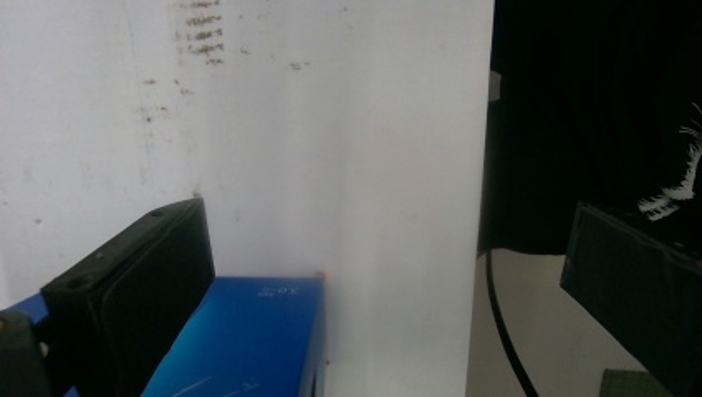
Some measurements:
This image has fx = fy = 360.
far object the carton at (x=249, y=339) vs point (x=585, y=118):
point (x=585, y=118)
3D dist the carton at (x=249, y=339) to point (x=585, y=118):
40.3 cm
point (x=361, y=166) camera depth:
32.0 cm
viewer distance to point (x=235, y=28):
29.6 cm
distance from camera to point (x=419, y=280):
34.3 cm
point (x=239, y=194) z distance from camera:
32.6 cm
point (x=373, y=255) depth estimate:
33.8 cm
